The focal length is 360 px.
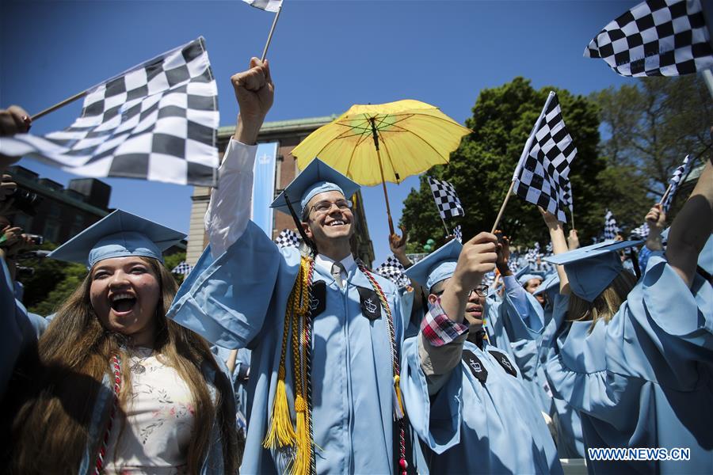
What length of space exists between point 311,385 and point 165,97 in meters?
1.62

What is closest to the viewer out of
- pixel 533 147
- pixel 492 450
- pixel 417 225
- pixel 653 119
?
pixel 492 450

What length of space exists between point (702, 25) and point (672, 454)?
2.42 m

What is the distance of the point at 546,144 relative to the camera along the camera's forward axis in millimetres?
2621

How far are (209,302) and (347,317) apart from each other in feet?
2.55

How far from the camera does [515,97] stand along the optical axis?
20.6 metres

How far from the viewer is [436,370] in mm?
1718

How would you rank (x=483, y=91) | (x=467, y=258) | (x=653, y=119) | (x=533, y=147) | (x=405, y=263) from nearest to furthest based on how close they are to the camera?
(x=467, y=258), (x=533, y=147), (x=405, y=263), (x=653, y=119), (x=483, y=91)

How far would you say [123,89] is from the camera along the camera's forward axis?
182cm

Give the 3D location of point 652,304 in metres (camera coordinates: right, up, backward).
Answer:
(1.65, -0.37, -2.02)

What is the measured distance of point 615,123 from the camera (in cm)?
2017

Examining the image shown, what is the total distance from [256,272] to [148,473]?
103 cm

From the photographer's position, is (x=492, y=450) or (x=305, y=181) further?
(x=305, y=181)

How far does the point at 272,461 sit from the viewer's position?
1918 mm

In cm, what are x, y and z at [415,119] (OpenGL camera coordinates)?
(67, 134, -409)

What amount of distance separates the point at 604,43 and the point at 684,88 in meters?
15.1

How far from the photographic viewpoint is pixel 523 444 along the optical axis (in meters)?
2.04

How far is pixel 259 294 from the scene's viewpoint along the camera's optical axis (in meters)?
1.92

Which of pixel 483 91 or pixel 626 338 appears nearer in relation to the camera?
pixel 626 338

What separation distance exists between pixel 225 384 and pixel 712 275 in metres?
2.94

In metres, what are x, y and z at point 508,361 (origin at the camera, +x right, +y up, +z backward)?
(1.11, -0.90, -2.63)

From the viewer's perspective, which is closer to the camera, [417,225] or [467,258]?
[467,258]

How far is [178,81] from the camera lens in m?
1.81
